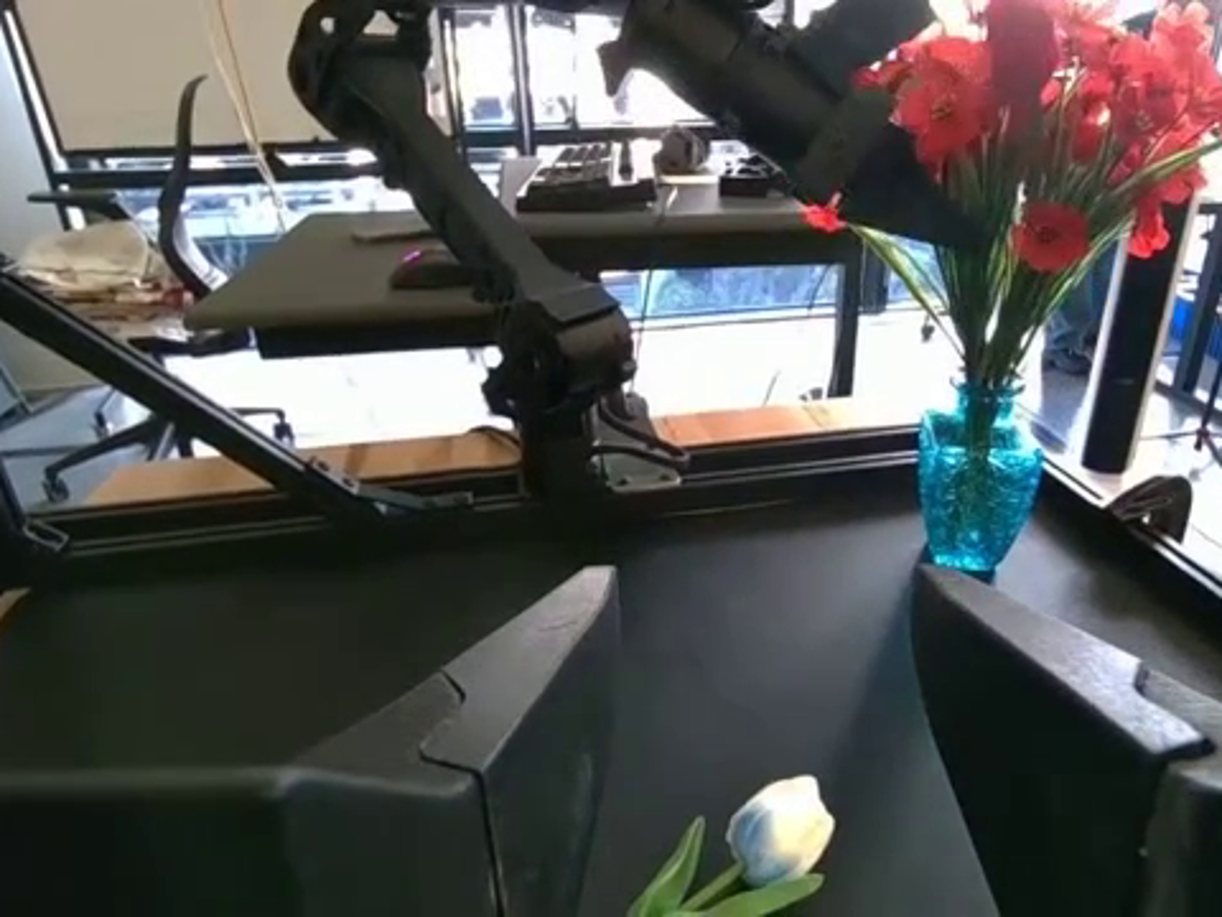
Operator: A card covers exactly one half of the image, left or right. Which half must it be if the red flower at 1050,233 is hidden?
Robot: right
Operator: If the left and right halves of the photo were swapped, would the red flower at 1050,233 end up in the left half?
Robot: yes
